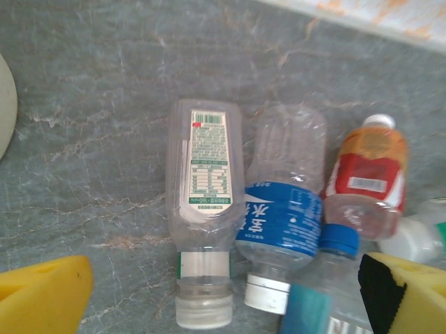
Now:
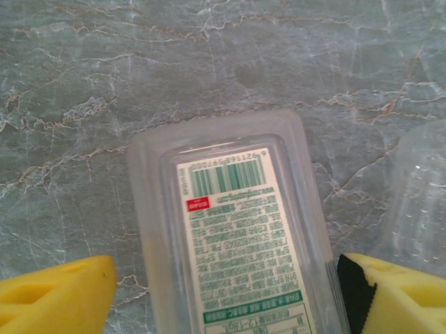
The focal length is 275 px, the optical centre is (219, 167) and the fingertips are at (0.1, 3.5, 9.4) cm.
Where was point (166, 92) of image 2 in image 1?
[142, 107]
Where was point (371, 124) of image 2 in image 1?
[250, 121]
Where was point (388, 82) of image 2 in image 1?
[257, 101]
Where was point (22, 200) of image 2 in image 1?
[65, 161]
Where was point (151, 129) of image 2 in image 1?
[135, 125]
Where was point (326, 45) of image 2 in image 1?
[224, 84]
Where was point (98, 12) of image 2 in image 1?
[104, 69]
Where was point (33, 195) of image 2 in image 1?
[71, 159]
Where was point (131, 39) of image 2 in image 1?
[122, 81]
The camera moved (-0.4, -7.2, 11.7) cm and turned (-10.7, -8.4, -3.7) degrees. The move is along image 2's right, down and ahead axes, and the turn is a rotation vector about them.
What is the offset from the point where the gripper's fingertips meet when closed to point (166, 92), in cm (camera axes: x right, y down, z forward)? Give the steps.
In image 1: (142, 107)
Lens distortion: small
Without the rotation = (142, 107) rotated by (10.7, 8.4, 3.7) degrees = (187, 49)
Parallax in y = 49 - 92 = -43 px
Pixels from centre = 49 - 167 = -118 px
Depth = (focal length · move down - pixels from centre · move ahead) / parallax = (275 · (-7.2) - (-118) · 11.7) / (-43) = (-1980 - (-1380.6)) / (-43) = -599.4 / (-43) = 13.9 cm
Right of the camera = (x - centre x) · depth / focal length = (166 - 219) · 13.9 / 275 = -2.7 cm
Down from the camera = (y - centre y) · depth / focal length = (92 - 167) · 13.9 / 275 = -3.8 cm
From the fingertips = (right, down, depth) - fingertips = (-2.7, -3.8, 13.9) - (0.1, 3.5, 9.4) = (-2.8, -7.3, 4.5) cm
Between the fingers? no
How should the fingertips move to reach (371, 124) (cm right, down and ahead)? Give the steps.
In image 1: (250, 121)
Lens distortion: small
Without the rotation = (250, 121) rotated by (10.7, 8.4, 3.7) degrees = (300, 67)
Parallax in x = 300 - 371 = -71 px
Pixels from centre = 300 - 219 = 81 px
Depth = (focal length · move right - pixels from centre · move ahead) / parallax = (275 · (-0.4) - 81 · 11.7) / (-71) = (-110 - 947.7) / (-71) = -1057.7 / (-71) = 14.9 cm
Right of the camera = (x - centre x) · depth / focal length = (371 - 219) · 14.9 / 275 = 8.2 cm
Down from the camera = (y - centre y) · depth / focal length = (124 - 167) · 14.9 / 275 = -2.3 cm
From the fingertips = (right, down, depth) - fingertips = (8.2, -2.3, 14.9) - (0.1, 3.5, 9.4) = (8.1, -5.8, 5.5) cm
Between the fingers? no
